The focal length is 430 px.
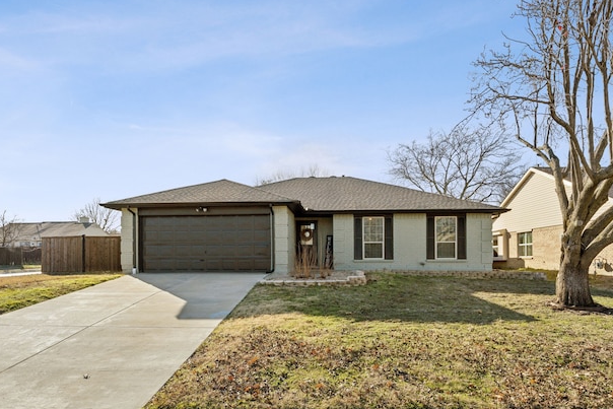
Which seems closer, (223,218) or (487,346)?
(487,346)

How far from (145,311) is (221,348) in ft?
10.4

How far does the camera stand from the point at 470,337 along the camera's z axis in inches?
256

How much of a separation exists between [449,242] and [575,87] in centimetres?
785

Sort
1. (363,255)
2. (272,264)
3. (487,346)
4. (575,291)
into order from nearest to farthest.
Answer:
(487,346) → (575,291) → (272,264) → (363,255)

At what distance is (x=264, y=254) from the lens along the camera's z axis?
45.4ft

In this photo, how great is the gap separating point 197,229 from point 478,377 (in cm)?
1077

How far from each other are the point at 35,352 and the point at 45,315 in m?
2.28

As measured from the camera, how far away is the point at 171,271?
46.0ft

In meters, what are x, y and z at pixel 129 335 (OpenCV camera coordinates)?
(-2.88, 2.13, 6.91)

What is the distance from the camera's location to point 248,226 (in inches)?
551

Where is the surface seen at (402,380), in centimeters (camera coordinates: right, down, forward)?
(110, 201, 489)

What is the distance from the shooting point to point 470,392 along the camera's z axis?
461 cm

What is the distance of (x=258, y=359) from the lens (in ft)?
18.0

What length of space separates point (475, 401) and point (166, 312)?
5991 millimetres

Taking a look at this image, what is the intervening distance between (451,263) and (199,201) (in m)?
9.52

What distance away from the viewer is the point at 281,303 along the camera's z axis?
29.5ft

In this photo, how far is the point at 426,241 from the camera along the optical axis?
636 inches

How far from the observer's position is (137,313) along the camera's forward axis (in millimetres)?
8358

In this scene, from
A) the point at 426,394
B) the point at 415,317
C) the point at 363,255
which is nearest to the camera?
the point at 426,394

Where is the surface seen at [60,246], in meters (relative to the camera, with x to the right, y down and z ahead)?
(-9.04, 1.53, 15.59)

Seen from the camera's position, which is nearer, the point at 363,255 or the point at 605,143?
the point at 605,143

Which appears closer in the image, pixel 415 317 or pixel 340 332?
pixel 340 332
